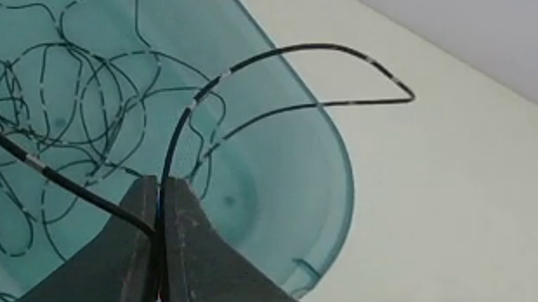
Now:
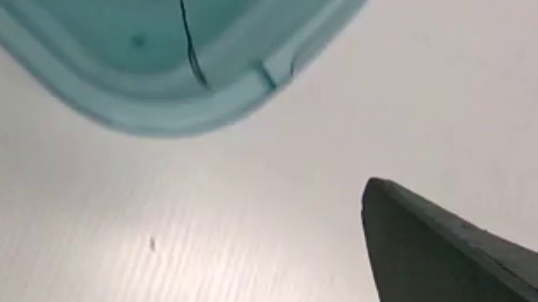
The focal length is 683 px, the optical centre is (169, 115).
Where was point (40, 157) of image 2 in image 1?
out of view
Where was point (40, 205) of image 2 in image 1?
out of view
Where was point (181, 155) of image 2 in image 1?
out of view
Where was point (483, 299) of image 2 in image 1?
on the gripper
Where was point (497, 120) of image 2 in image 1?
out of view
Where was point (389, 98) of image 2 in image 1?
out of view
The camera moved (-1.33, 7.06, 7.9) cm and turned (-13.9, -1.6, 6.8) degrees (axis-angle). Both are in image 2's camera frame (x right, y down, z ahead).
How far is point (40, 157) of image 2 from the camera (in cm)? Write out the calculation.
Match in image 1: out of view, so can't triangulate
Estimated depth: about 38.2 cm
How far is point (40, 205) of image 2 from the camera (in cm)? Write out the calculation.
Match in image 1: out of view, so can't triangulate
Estimated depth: about 38.0 cm
